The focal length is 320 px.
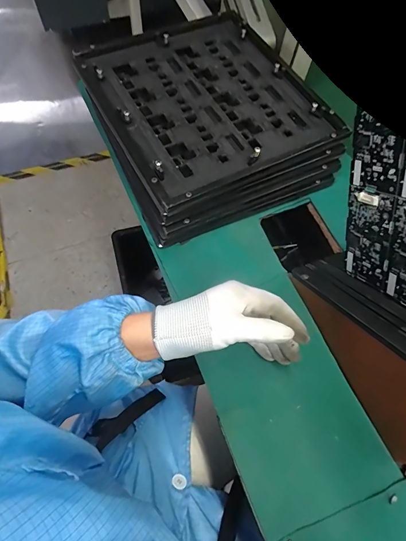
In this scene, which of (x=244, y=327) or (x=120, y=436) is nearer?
(x=244, y=327)

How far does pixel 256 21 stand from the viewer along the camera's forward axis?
566 millimetres

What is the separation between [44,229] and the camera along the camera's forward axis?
1.224m

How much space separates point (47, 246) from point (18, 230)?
0.436ft

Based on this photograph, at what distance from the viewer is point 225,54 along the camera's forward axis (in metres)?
0.495

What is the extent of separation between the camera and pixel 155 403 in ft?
1.668

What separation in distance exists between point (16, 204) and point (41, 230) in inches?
6.39

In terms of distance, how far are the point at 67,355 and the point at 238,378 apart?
17.9 centimetres

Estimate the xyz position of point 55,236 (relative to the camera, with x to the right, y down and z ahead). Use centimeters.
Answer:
(-55.9, -13.0, 121.7)

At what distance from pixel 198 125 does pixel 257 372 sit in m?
0.321

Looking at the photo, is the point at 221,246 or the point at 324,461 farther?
the point at 221,246

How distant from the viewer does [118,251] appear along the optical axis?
866 millimetres

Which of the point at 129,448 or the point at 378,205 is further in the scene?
the point at 129,448

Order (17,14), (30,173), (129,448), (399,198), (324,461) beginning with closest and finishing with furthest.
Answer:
(399,198) → (324,461) → (129,448) → (30,173) → (17,14)

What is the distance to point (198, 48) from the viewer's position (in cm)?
50.1

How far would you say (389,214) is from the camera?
296 mm

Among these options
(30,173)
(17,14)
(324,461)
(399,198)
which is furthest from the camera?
(17,14)

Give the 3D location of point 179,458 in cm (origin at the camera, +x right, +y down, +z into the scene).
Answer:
(-3.3, 26.1, 44.5)

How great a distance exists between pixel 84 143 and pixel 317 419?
166.3cm

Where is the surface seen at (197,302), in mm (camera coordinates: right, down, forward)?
(-5, 30, 306)

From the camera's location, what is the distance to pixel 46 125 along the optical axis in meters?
1.500

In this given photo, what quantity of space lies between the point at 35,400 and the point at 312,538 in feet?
0.936

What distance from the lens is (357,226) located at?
1.104 ft
